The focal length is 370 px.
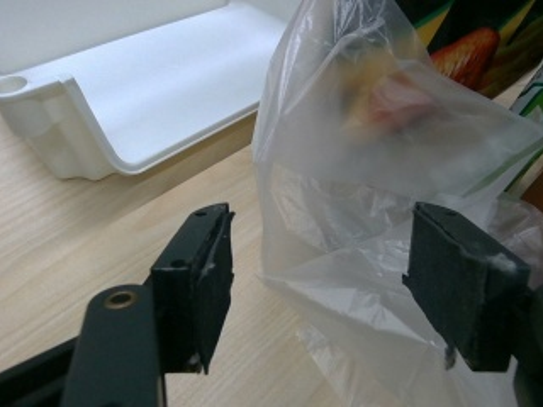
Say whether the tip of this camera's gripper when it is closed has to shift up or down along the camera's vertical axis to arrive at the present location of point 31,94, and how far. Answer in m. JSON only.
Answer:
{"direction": "up", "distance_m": 0.058}

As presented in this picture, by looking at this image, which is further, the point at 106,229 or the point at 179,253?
the point at 106,229

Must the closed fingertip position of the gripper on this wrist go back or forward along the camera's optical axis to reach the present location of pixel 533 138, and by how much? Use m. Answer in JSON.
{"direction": "forward", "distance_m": 0.027}

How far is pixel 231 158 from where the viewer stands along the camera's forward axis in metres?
0.266

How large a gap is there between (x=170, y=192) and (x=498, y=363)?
0.209 metres

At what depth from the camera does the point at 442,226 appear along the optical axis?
8.7 cm

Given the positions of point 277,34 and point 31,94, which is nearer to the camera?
point 31,94

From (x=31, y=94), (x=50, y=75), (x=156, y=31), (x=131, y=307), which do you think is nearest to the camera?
(x=131, y=307)

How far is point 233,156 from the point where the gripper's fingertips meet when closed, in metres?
0.166

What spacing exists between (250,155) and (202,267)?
0.201 metres

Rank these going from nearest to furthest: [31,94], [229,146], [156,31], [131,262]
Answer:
[31,94] < [131,262] < [229,146] < [156,31]

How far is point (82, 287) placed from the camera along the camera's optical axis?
201 millimetres

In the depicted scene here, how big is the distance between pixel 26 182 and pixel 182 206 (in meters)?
0.105

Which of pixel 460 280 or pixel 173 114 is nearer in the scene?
pixel 460 280

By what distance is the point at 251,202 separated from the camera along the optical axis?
24.1 centimetres

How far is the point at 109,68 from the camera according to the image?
1.095ft

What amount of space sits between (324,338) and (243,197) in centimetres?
10.4

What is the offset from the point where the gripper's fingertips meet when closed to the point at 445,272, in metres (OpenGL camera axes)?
(0.024, -0.009, 0.030)

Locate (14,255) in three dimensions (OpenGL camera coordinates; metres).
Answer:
(-0.143, -0.029, -0.213)

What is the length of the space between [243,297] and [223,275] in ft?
0.392

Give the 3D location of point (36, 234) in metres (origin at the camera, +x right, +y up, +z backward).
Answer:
(-0.137, -0.018, -0.221)

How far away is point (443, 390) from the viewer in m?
0.156

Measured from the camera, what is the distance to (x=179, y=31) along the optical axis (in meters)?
0.384

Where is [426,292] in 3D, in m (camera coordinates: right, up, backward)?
(0.040, -0.023, -0.093)

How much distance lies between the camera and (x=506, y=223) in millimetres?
154

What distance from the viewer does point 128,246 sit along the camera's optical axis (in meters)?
0.218

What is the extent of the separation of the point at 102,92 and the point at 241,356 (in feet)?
0.803
